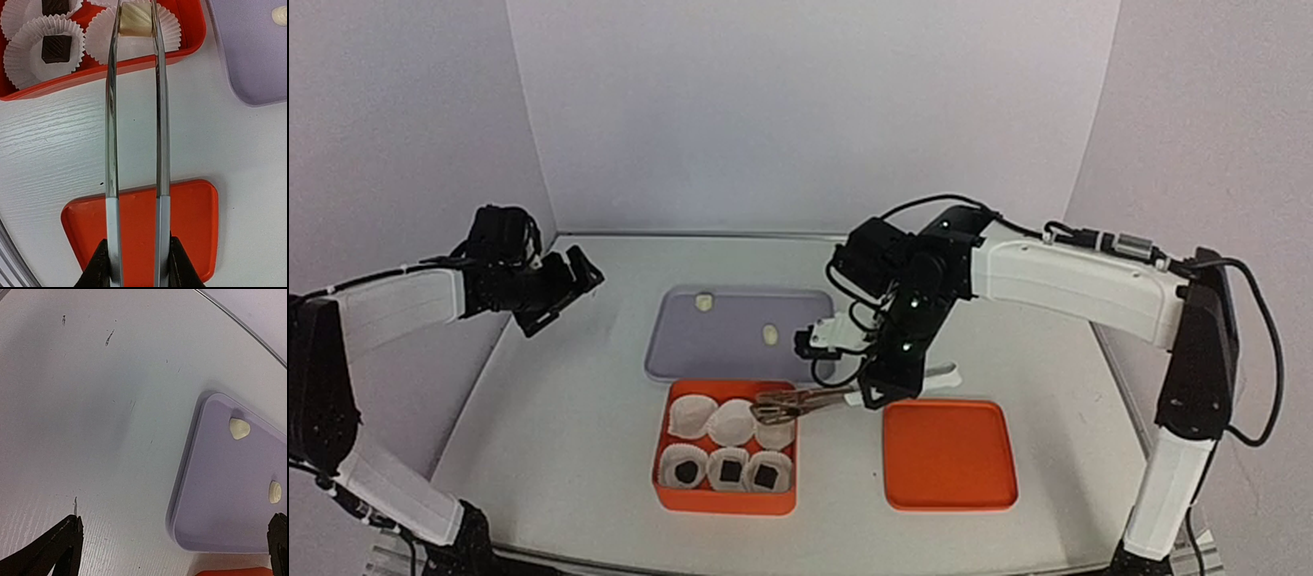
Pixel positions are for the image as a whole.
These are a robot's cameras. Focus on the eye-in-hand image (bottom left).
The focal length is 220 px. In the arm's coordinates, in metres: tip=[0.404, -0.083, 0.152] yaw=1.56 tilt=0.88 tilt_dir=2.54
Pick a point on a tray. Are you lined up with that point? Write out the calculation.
Tray: at (234, 518)
Where the gripper would land if lowered straight down: (99, 497)
Gap right in the picture ≈ 0.192 m
Gap up in the picture ≈ -0.044 m
Picture right, in the arm's axes = (cos(yaw), sin(yaw)) = (cos(1.56), sin(1.56)) = (0.011, 1.000)
Picture up, in the arm's axes = (-sin(yaw), cos(yaw)) = (-1.000, 0.011)
Move = gap right × picture right + gap up × picture up = 0.192 × (0.011, 1.000) + (-0.044) × (-1.000, 0.011) = (0.046, 0.192) m
Goal = tip + move = (0.404, -0.083) + (0.046, 0.192) = (0.450, 0.109) m
Distance to move = √(0.046² + 0.192²) = 0.197 m
Lined up (within 0.02 m)? 0.197 ≥ 0.02, so no
